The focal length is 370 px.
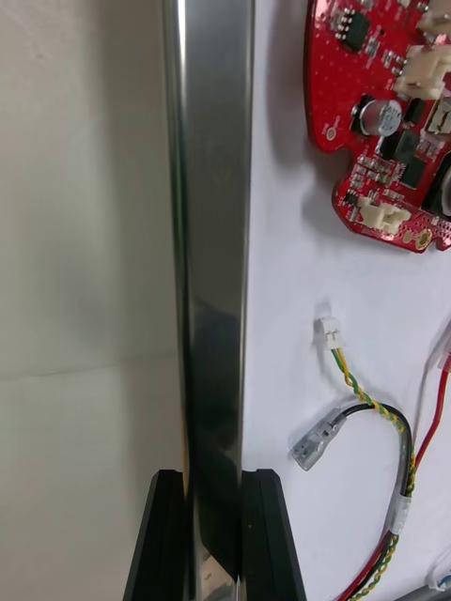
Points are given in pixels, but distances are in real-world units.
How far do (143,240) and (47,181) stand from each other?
28 mm

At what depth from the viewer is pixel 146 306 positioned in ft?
0.37

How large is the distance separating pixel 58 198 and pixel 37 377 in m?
0.06

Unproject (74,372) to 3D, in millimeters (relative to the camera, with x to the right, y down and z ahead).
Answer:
(-45, 23, 116)

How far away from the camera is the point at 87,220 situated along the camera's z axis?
0.10 metres

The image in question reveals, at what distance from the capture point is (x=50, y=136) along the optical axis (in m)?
0.09

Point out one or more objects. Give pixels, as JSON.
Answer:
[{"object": "metal tray", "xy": [211, 236]}, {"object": "circuit board", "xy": [385, 123]}]

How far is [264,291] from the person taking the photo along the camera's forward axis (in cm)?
13.0

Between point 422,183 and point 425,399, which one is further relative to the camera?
point 425,399

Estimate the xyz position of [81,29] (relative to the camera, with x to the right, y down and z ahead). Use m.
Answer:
(-0.031, -0.061, 0.083)

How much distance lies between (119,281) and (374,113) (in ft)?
0.29

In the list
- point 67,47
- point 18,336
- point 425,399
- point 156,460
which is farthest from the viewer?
point 425,399

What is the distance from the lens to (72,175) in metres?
0.09

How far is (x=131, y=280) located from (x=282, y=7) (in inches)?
3.28

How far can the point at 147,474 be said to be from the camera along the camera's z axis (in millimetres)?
142

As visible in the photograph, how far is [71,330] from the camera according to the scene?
0.363ft

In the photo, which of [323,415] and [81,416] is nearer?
[81,416]

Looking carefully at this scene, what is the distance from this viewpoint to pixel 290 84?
0.10 meters
